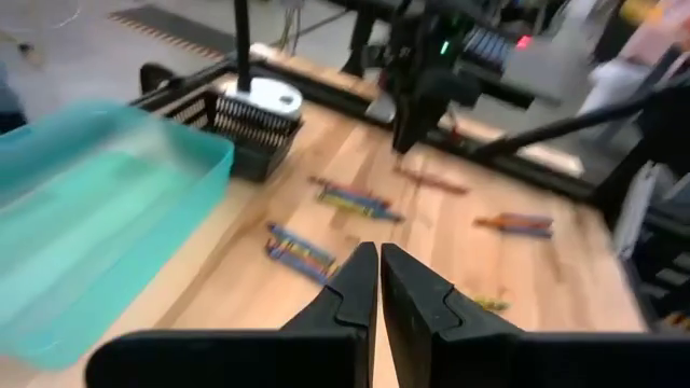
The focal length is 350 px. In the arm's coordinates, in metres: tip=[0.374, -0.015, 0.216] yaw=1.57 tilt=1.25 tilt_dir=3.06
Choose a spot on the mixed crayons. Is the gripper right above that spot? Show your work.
Mixed crayons: at (301, 248)
Where the gripper would land: below the image
Error right in the image ≈ -0.011 m
Error up in the image ≈ 0.193 m
Image right, in the arm's axes = (cos(yaw), sin(yaw)) = (cos(1.57), sin(1.57)) = (0.001, 1.000)
Image up, in the arm's axes = (-sin(yaw), cos(yaw)) = (-1.000, 0.001)
Move = error right * image right + error up * image up = -0.011 * (0.001, 1.000) + 0.193 * (-1.000, 0.001) = (-0.193, -0.011) m
Target = tip + move = (0.374, -0.015) + (-0.193, -0.011) = (0.181, -0.026) m
Distance to move = sqrt((-0.193)^2 + (-0.011)^2) = 0.193 m
Lined up (within 0.02 m)? 0.193 >= 0.02, so no
